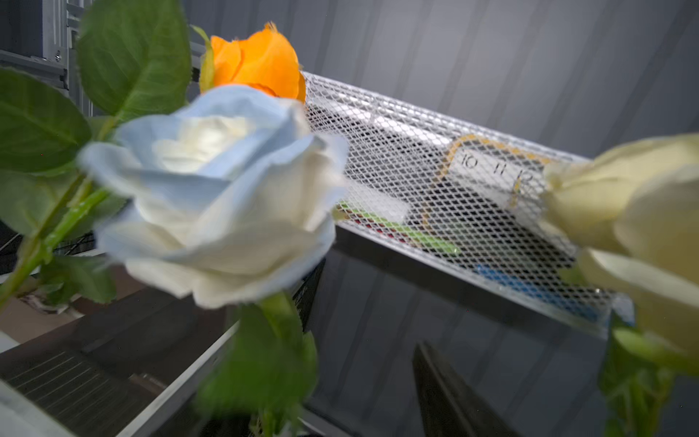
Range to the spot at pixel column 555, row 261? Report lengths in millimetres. 180 mm.
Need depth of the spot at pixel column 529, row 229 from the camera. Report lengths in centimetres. 18.7 cm.
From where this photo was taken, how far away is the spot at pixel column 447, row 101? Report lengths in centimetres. 28.9 cm.
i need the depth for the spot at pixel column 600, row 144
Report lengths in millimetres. 257 mm.
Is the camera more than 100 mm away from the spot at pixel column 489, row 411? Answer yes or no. No.
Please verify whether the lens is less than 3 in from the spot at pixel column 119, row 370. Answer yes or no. No.
